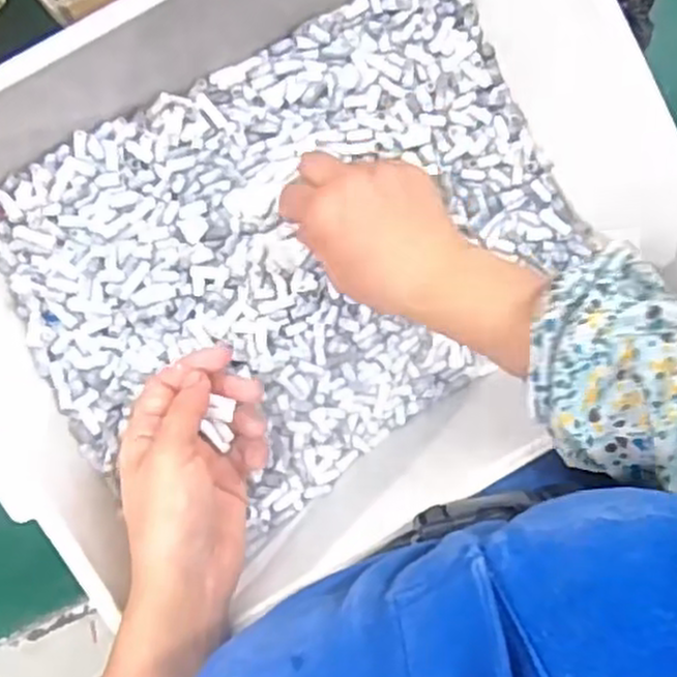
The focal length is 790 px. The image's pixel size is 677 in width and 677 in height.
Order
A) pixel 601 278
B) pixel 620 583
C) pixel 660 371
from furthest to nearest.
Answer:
pixel 601 278
pixel 660 371
pixel 620 583

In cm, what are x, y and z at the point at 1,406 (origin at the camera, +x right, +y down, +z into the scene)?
(-16.7, 3.4, 38.9)

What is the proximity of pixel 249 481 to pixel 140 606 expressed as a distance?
0.117 m

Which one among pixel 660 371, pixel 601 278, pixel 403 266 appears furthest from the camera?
pixel 403 266

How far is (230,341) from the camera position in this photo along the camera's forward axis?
453 mm

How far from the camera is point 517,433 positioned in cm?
41.1

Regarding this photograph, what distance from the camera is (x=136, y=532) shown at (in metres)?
0.354

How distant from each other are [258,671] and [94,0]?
293 millimetres

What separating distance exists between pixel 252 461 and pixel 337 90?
22.7 cm

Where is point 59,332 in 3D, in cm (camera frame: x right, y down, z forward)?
(-15.5, -0.2, 43.7)

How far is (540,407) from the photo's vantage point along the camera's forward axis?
35.2cm

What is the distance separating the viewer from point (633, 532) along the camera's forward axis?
0.221 m

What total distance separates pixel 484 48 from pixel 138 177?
217mm

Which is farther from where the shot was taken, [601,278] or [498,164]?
[498,164]

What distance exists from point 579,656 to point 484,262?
240 millimetres

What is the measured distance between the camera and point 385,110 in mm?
475

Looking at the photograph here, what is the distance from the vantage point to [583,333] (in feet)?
1.090

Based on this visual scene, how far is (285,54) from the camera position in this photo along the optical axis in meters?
0.470

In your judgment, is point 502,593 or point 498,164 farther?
point 498,164

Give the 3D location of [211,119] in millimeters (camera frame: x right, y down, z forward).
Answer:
(-74, -127, 466)

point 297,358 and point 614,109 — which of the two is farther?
point 297,358

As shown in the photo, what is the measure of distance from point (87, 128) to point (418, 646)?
0.339m

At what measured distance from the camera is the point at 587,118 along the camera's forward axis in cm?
44.3
